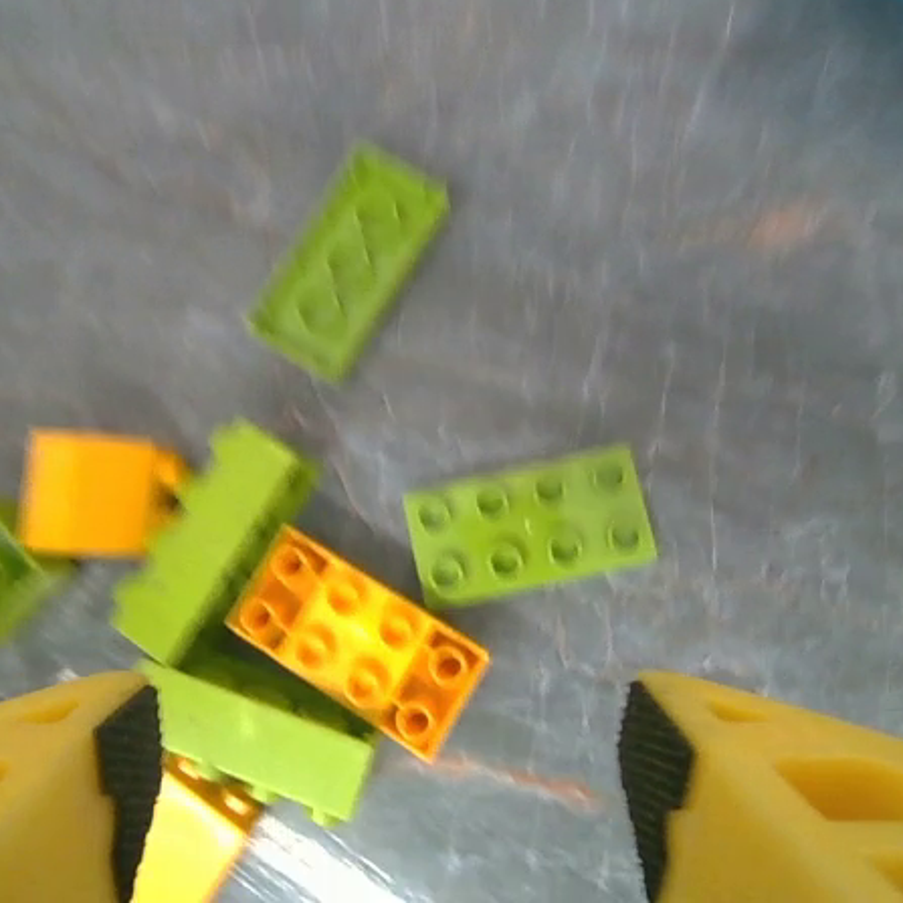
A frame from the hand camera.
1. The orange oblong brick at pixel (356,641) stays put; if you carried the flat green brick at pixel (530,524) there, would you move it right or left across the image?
Left.
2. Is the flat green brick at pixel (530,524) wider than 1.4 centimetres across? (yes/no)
Yes.
